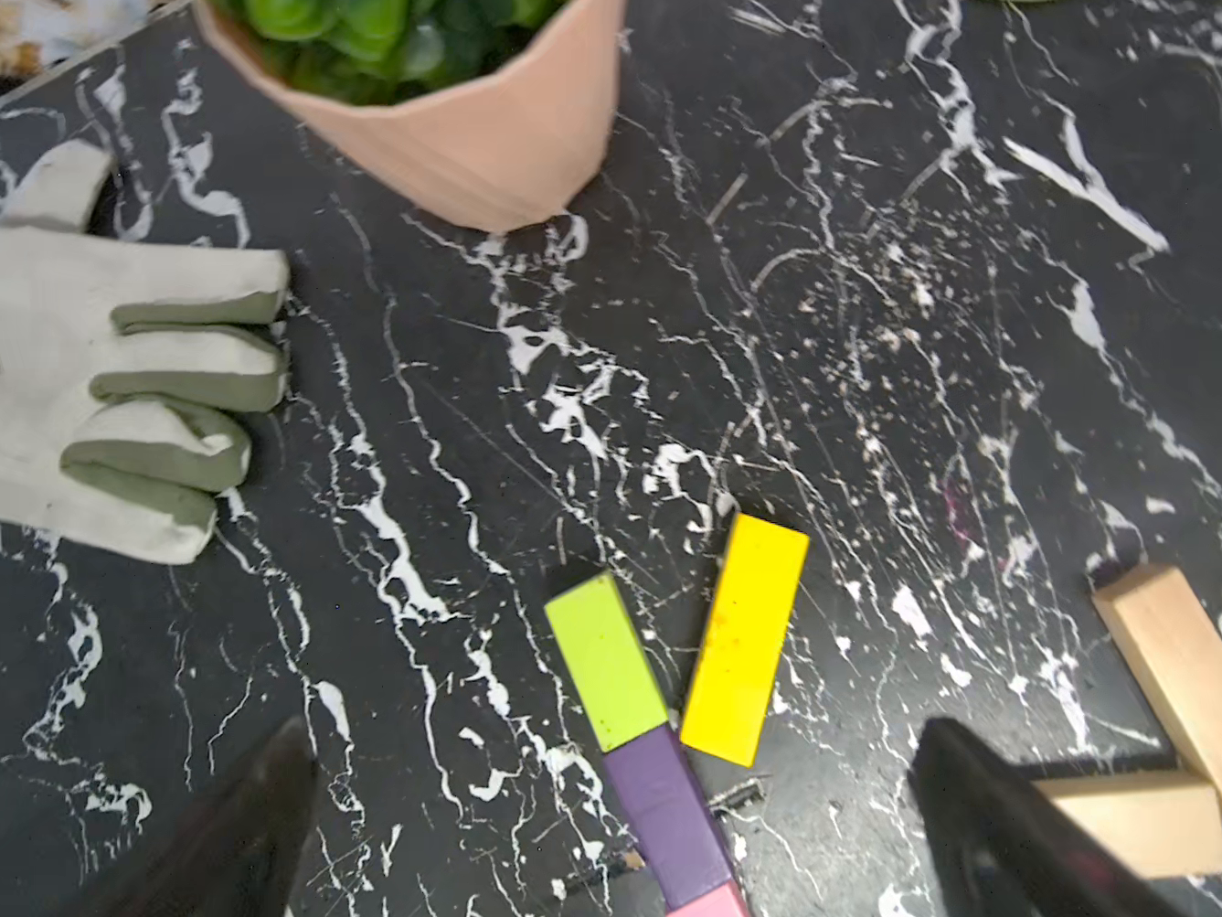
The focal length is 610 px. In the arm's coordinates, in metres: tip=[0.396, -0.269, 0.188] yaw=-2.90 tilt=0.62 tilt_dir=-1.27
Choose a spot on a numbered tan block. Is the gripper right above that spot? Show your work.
Numbered tan block: at (1152, 612)
Going straight down, the gripper lands at: (644, 597)
Error right in the image ≈ 0.199 m
Error up in the image ≈ -0.003 m
Image right, in the arm's axes = (cos(yaw), sin(yaw)) = (cos(-2.90), sin(-2.90)) = (-0.971, -0.239)
Image up, in the arm's axes = (-sin(yaw), cos(yaw)) = (0.239, -0.971)
Move = error right × image right + error up × image up = 0.199 × (-0.971, -0.239) + (-0.003) × (0.239, -0.971) = (-0.194, -0.045) m
Goal = tip + move = (0.396, -0.269) + (-0.194, -0.045) = (0.202, -0.314) m
Distance to move = √((-0.194)² + (-0.045)²) = 0.199 m
Lined up (within 0.02 m)? 0.199 ≥ 0.02, so no
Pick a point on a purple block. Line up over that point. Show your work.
Purple block: at (653, 779)
Going straight down, the gripper lands at: (644, 597)
Error right in the image ≈ 0.003 m
Error up in the image ≈ -0.065 m
Image right, in the arm's axes = (cos(yaw), sin(yaw)) = (cos(-2.90), sin(-2.90)) = (-0.971, -0.239)
Image up, in the arm's axes = (-sin(yaw), cos(yaw)) = (0.239, -0.971)
Move = error right × image right + error up × image up = 0.003 × (-0.971, -0.239) + (-0.065) × (0.239, -0.971) = (-0.018, 0.062) m
Goal = tip + move = (0.396, -0.269) + (-0.018, 0.062) = (0.378, -0.207) m
Distance to move = √((-0.018)² + 0.062²) = 0.065 m
Lined up to begin with (within 0.02 m)? 0.065 ≥ 0.02, so no
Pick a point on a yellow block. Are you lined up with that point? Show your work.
Yellow block: at (768, 550)
Going straight down, the gripper lands at: (644, 597)
Error right in the image ≈ 0.051 m
Error up in the image ≈ 0.020 m
Image right, in the arm's axes = (cos(yaw), sin(yaw)) = (cos(-2.90), sin(-2.90)) = (-0.971, -0.239)
Image up, in the arm's axes = (-sin(yaw), cos(yaw)) = (0.239, -0.971)
Move = error right × image right + error up × image up = 0.051 × (-0.971, -0.239) + 0.020 × (0.239, -0.971) = (-0.045, -0.032) m
Goal = tip + move = (0.396, -0.269) + (-0.045, -0.032) = (0.351, -0.301) m
Distance to move = √((-0.045)² + (-0.032)²) = 0.055 m
Lined up (within 0.02 m)? 0.055 ≥ 0.02, so no
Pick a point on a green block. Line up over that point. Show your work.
Green block: at (591, 623)
Going straight down, the gripper lands at: (644, 597)
Error right in the image ≈ -0.023 m
Error up in the image ≈ -0.008 m
Image right, in the arm's axes = (cos(yaw), sin(yaw)) = (cos(-2.90), sin(-2.90)) = (-0.971, -0.239)
Image up, in the arm's axes = (-sin(yaw), cos(yaw)) = (0.239, -0.971)
Move = error right × image right + error up × image up = -0.023 × (-0.971, -0.239) + (-0.008) × (0.239, -0.971) = (0.020, 0.013) m
Goal = tip + move = (0.396, -0.269) + (0.020, 0.013) = (0.416, -0.256) m
Distance to move = √(0.020² + 0.013²) = 0.024 m
Lined up to begin with (within 0.02 m)? 0.024 ≥ 0.02, so no
